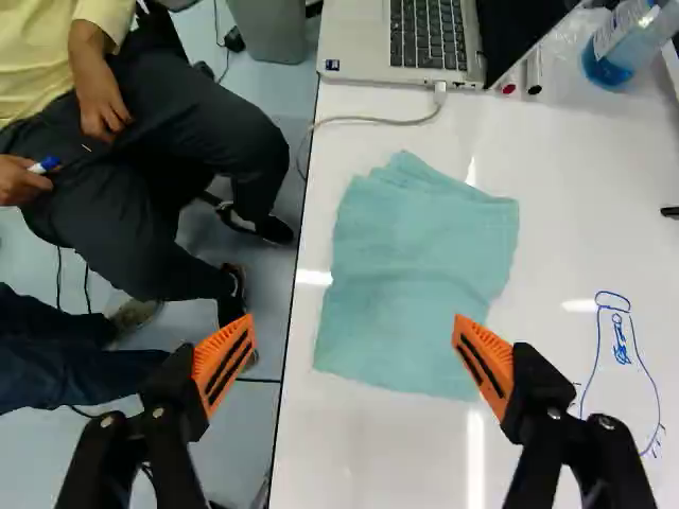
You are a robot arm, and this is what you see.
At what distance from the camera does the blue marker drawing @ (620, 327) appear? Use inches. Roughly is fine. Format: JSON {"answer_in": 11}
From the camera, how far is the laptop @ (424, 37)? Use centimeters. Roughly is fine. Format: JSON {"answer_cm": 35}
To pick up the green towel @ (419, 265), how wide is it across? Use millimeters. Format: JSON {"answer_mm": 173}
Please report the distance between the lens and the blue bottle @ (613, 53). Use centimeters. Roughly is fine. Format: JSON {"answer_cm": 31}
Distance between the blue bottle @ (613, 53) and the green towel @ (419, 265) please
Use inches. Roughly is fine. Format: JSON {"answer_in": 16}
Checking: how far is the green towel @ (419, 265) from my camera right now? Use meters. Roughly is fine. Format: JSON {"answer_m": 0.26}
